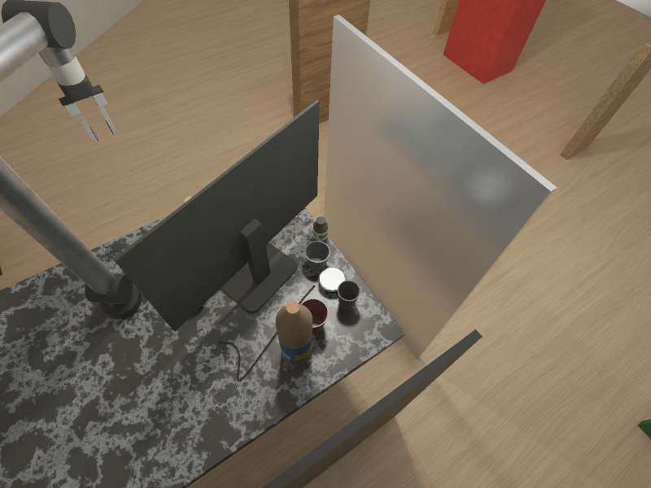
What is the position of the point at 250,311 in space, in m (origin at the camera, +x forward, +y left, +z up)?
(1.165, 0.225, -0.201)

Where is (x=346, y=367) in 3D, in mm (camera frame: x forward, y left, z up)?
(1093, -58, -346)

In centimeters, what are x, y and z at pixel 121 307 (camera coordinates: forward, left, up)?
(113.1, 59.2, -18.3)

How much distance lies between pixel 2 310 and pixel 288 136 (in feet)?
3.29

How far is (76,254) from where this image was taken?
89.5 cm

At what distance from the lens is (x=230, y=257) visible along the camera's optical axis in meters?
1.03

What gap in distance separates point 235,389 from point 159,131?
7.008 feet

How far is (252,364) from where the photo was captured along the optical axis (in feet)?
3.55

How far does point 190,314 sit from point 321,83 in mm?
1888

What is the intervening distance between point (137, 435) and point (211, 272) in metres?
0.45

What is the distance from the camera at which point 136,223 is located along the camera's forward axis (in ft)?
7.26

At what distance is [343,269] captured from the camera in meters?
1.26

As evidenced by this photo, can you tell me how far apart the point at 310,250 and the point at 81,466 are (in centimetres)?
80.8

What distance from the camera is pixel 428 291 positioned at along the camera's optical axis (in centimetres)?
145.0

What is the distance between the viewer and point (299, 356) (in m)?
1.02

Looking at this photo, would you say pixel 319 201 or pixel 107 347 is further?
pixel 319 201

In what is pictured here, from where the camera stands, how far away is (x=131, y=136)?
258.9 centimetres

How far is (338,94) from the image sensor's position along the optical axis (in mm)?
1347

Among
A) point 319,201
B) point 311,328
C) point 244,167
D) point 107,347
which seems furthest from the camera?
point 319,201

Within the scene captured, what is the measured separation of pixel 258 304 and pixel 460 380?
1128 millimetres

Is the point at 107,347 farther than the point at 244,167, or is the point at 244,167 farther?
the point at 107,347

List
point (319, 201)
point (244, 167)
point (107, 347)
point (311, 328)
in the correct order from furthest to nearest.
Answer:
point (319, 201) > point (107, 347) > point (311, 328) > point (244, 167)

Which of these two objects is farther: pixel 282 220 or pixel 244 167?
pixel 282 220
